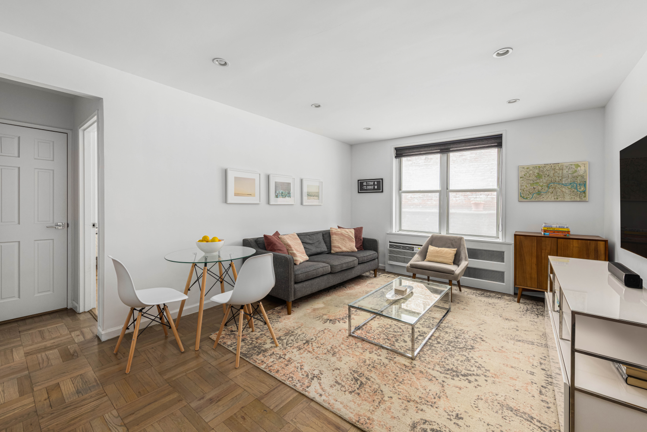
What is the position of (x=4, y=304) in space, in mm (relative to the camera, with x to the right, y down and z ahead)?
(-3426, 954, 2928)

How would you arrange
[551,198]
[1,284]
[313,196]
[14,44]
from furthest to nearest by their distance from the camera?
[313,196]
[551,198]
[1,284]
[14,44]

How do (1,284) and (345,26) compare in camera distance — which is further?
(1,284)

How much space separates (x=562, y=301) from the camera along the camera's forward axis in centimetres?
210

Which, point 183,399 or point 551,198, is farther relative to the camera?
point 551,198

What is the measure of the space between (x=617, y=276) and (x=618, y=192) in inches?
51.3

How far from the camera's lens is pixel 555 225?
3.69 m

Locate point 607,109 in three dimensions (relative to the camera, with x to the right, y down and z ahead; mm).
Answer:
(3484, -1308, 3334)

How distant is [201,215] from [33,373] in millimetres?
1879

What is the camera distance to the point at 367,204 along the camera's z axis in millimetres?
5637

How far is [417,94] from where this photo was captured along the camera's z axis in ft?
10.3

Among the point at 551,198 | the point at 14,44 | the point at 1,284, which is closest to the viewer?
the point at 14,44

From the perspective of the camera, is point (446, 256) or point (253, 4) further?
point (446, 256)

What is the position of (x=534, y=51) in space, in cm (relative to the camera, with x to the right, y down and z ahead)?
(175, -136, 226)

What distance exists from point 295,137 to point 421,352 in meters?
3.63

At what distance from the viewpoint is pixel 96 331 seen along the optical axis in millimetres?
2764

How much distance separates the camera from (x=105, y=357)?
2297 mm

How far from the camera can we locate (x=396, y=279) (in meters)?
3.48

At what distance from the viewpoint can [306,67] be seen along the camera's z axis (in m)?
2.54

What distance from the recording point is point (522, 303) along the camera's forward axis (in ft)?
11.9

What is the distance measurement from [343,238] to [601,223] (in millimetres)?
3473

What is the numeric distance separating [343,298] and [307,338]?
1.18m

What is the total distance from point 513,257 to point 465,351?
2059 millimetres
